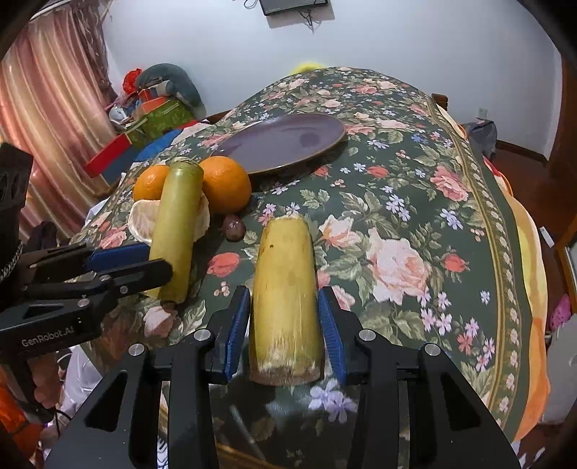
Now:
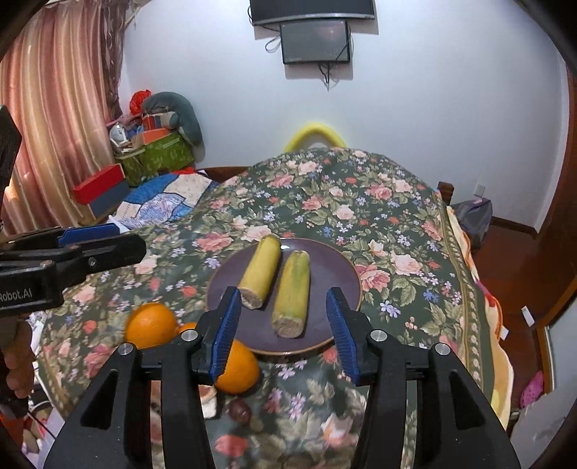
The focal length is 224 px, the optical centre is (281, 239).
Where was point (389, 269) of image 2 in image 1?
[375, 126]
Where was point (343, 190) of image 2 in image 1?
[330, 91]
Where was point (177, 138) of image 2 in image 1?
[176, 103]
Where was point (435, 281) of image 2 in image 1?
[421, 130]
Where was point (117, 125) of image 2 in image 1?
[115, 107]
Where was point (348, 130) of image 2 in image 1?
[340, 64]
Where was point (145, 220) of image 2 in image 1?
hidden
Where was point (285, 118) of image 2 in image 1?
[276, 64]
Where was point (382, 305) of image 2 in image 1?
[369, 141]
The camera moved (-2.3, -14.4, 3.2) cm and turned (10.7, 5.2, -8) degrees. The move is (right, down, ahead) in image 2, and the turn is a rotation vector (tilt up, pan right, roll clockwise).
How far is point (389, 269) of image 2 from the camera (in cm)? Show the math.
Match in image 1: (375, 126)
Lens distortion: too large to triangulate
Estimated depth ≈ 30.4 cm
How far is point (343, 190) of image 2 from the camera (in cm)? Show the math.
Match in image 1: (330, 91)
Lens distortion: too large to triangulate
Estimated depth ≈ 49.4 cm
